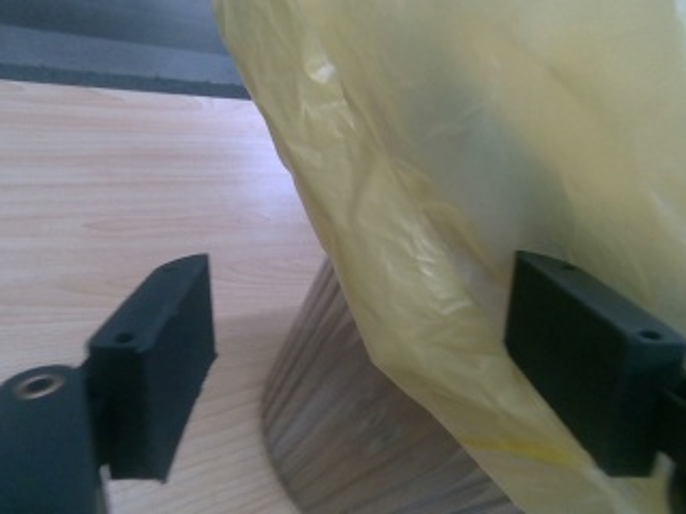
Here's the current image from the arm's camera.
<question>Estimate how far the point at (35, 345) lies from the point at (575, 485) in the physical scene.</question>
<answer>I get 29.9 cm.</answer>
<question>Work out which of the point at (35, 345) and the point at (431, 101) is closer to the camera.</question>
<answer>I'd say the point at (431, 101).</answer>
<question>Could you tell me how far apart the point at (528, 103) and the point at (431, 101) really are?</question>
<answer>That's roughly 2.3 cm.</answer>
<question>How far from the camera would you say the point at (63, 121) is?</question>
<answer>I'd estimate 40.2 cm.</answer>
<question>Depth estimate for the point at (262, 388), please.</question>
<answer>Around 32.7 cm.</answer>
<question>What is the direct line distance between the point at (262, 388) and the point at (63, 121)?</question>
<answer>Estimated: 30.1 cm.</answer>
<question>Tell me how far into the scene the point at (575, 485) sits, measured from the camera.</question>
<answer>I'd say 10.5 cm.</answer>
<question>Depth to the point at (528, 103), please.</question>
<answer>Around 11.5 cm.</answer>
